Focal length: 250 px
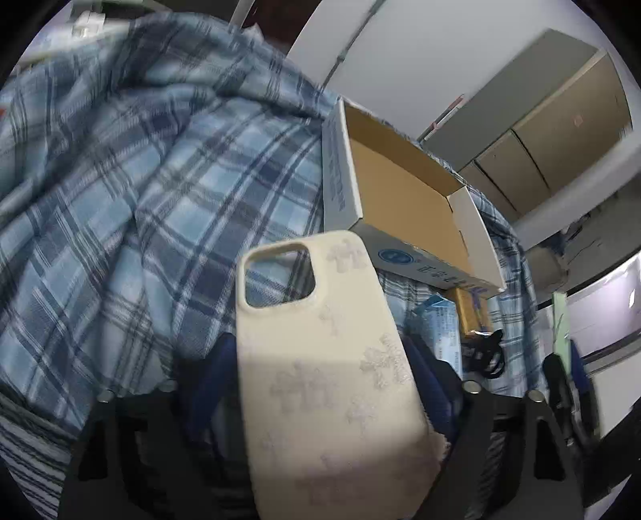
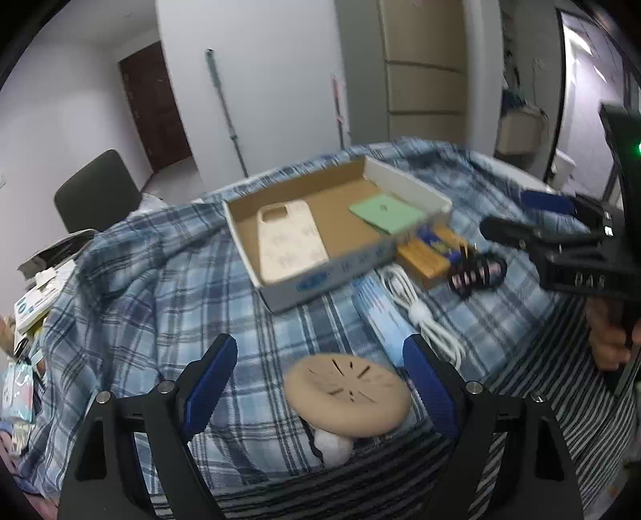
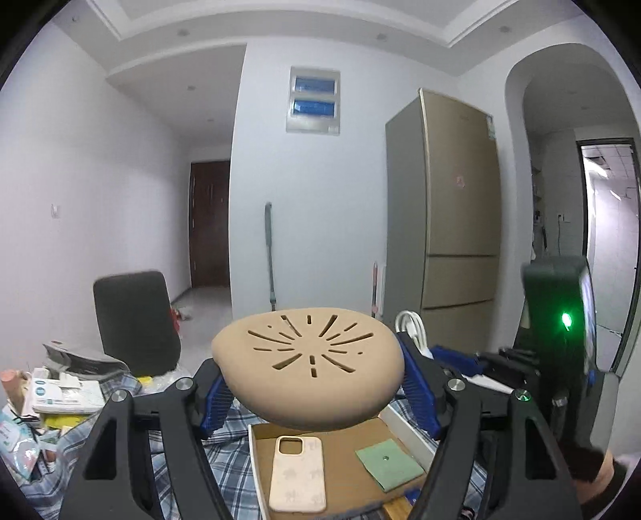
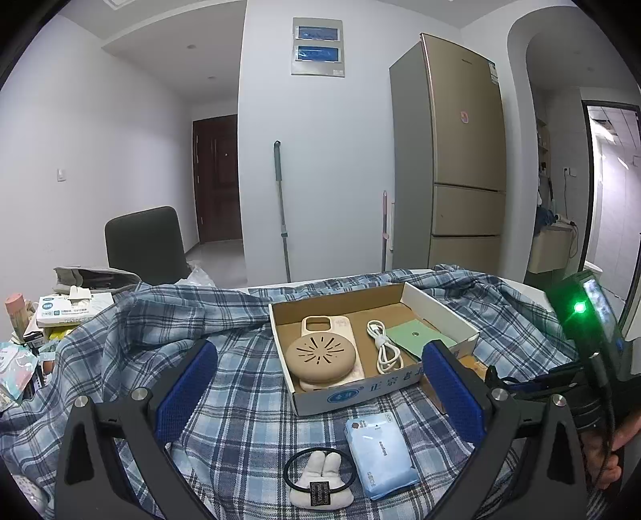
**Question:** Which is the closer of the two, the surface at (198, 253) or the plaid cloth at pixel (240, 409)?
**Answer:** The closer one is the plaid cloth at pixel (240, 409).

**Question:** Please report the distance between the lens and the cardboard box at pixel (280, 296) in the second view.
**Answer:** The camera is 8.4 inches from the cardboard box at pixel (280, 296) in the second view.

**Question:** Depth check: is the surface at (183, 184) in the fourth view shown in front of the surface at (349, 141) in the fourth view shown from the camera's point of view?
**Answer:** nope

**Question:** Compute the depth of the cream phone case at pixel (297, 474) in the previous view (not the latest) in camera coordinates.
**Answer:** The depth is 10.0 inches.

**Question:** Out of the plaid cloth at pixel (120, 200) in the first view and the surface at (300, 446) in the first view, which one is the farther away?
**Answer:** It would be the plaid cloth at pixel (120, 200) in the first view.

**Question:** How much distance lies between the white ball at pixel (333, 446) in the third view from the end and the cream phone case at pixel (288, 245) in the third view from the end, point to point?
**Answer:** It comes to 8.5 inches.

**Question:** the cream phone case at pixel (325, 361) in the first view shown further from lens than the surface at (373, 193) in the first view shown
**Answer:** nope

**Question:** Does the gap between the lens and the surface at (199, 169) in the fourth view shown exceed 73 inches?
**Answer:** yep

